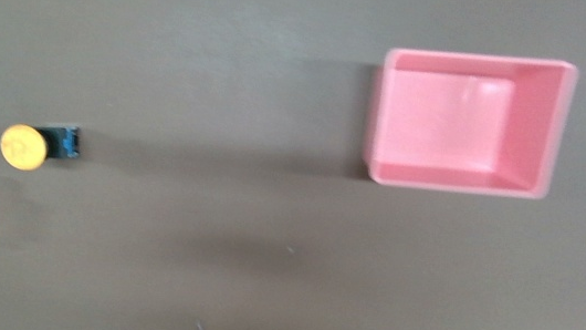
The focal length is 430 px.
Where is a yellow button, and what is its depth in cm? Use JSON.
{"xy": [22, 146], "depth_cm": 36.6}
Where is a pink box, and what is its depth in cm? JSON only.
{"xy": [462, 122], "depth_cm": 41.7}
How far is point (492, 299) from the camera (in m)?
0.456
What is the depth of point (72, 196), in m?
0.455
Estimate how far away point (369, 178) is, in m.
0.435
